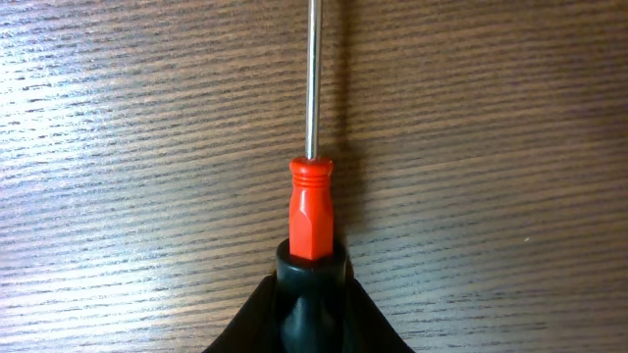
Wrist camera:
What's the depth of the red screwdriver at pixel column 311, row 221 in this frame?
3.0 inches
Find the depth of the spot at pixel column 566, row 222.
3.6 inches
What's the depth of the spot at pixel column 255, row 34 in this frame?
2.9 inches
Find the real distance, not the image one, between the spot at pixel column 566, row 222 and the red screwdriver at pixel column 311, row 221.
3.0 inches
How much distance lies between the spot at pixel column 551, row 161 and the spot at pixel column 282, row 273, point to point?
3.1 inches
